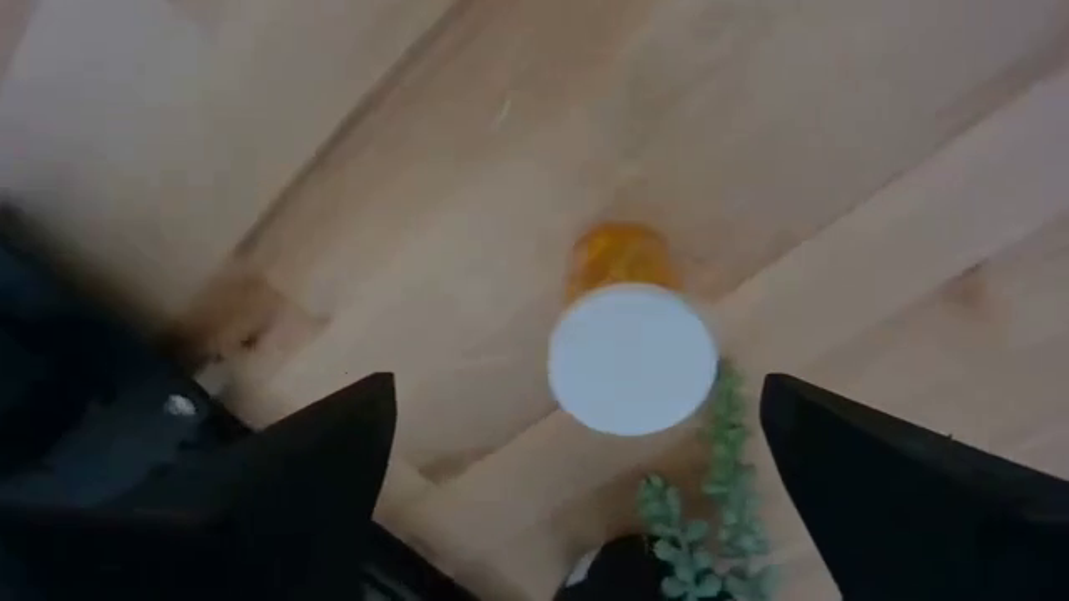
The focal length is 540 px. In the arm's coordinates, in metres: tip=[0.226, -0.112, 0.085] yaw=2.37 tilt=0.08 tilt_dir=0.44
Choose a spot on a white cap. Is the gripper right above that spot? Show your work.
White cap: pixel (632, 348)
Going straight down, the gripper lands at: (580, 317)
Gap right in the picture ≈ 0.015 m
Gap up in the picture ≈ -0.008 m
Picture right, in the arm's axes = (cos(yaw), sin(yaw)) = (cos(2.37), sin(2.37)) = (-0.717, 0.697)
Picture up, in the arm's axes = (-sin(yaw), cos(yaw)) = (-0.697, -0.717)
Move = gap right * picture right + gap up * picture up = 0.015 * (-0.717, 0.697) + (-0.008) * (-0.697, -0.717) = (-0.005, 0.016) m
New position = tip + move = (0.226, -0.112) + (-0.005, 0.016) = (0.221, -0.096) m
Length of the move = sqrt((-0.005)^2 + 0.016^2) = 0.017 m
Lined up (within 0.02 m)? 0.017 < 0.02, so yes
